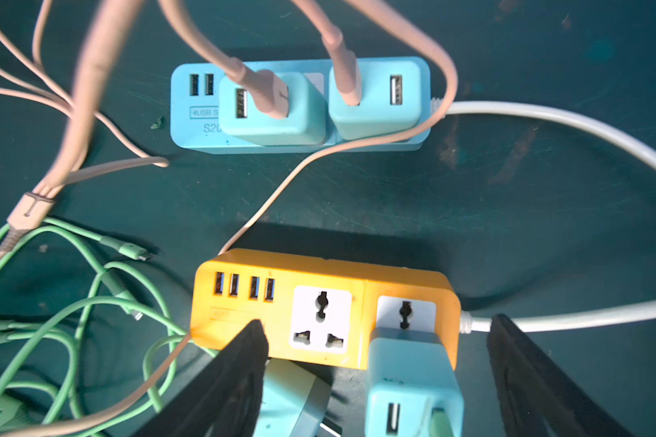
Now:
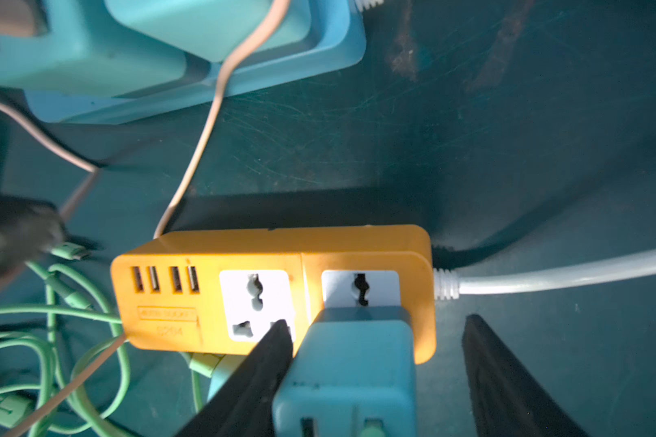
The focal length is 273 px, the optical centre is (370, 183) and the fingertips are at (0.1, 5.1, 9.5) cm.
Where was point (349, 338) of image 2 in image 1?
[408, 351]
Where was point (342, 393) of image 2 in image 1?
[419, 389]
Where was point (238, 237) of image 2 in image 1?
[305, 261]
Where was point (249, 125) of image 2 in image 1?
[326, 176]
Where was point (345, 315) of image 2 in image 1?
[392, 334]
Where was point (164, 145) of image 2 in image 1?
[251, 177]
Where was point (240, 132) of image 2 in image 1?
[318, 179]
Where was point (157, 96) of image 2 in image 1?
[279, 147]
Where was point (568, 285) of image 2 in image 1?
[547, 329]
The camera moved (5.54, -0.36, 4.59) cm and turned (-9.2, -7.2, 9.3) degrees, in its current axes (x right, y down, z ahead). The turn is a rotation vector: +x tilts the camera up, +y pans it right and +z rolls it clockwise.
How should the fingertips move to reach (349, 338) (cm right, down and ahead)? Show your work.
Match in image 1: (408, 351)
Lens distortion: small
Without the rotation = (408, 351) rotated by (9.2, 7.2, -9.3) degrees = (462, 289)
Parallax in x = 462 − 349 = 113 px
Pixels from centre = 462 − 370 = 92 px
Depth = (focal length × move right − pixels from centre × move ahead) / parallax = (273 × 5.54 − 92 × 4.59) / 113 = (1512.42 − 422.28) / 113 = 1090.14 / 113 = 9.6 cm
Right of the camera ≈ -0.7 cm
Down from the camera ≈ 5.1 cm
From the fingertips = (right, down, depth) − fingertips = (-0.7, 5.1, 9.6) − (0.1, 5.1, 9.5) = (-0.8, 0.0, 0.1) cm
Is that point where the fingertips would close? yes
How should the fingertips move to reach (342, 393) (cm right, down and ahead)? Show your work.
Match in image 1: (419, 389)
Lens distortion: small
Without the rotation = (419, 389) rotated by (9.2, 7.2, -9.3) degrees = (476, 321)
Parallax in x = 476 − 342 = 134 px
Pixels from centre = 476 − 370 = 106 px
Depth = (focal length × move right − pixels from centre × move ahead) / parallax = (273 × 5.54 − 106 × 4.59) / 134 = (1512.42 − 486.54) / 134 = 1025.88 / 134 = 7.7 cm
Right of the camera ≈ -0.8 cm
Down from the camera ≈ 5.6 cm
From the fingertips = (right, down, depth) − fingertips = (-0.8, 5.6, 7.7) − (0.1, 5.1, 9.5) = (-0.9, 0.5, -1.8) cm
Is that point where the fingertips would close? yes
